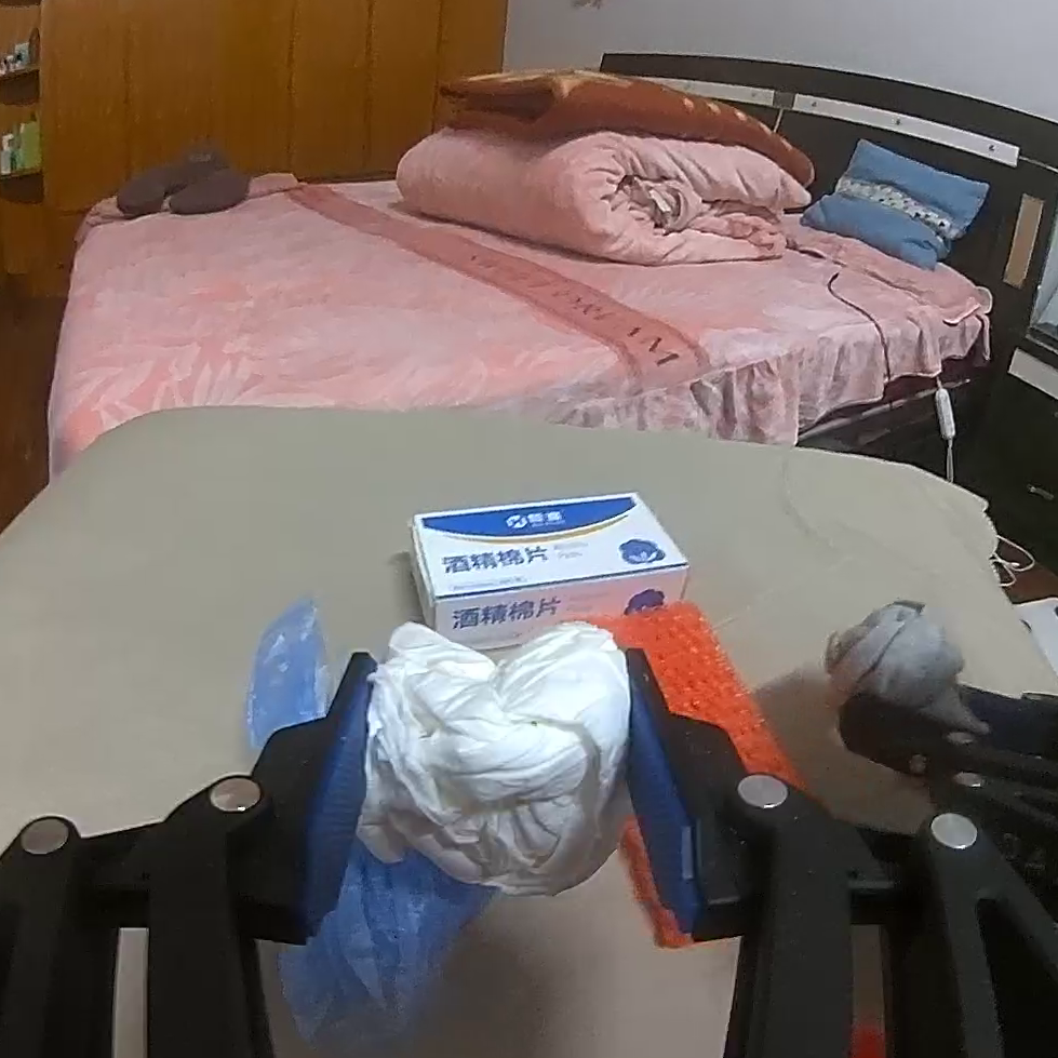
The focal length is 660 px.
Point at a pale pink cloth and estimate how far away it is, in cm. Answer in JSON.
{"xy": [613, 196], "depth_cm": 101.6}
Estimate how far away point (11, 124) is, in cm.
201.0
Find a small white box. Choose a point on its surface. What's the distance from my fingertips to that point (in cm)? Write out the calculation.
Where the fingertips would meet: at (495, 668), depth ≈ 13.1 cm
Small white box: at (498, 572), depth ≈ 24.5 cm
Ahead = object depth − fingertip depth = 24.5 − 13.1 = 11.4 cm
Right of the fingertips ≈ 0.1 cm
Down from the fingertips ≈ -0.7 cm
Total distance = √(ahead² + right² + down²) = √(11.4² + 0.1² + (-0.7)²) = 11.4 cm
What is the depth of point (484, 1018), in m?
0.134
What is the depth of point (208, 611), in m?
0.253
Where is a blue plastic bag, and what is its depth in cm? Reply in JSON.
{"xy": [361, 981], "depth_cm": 11.6}
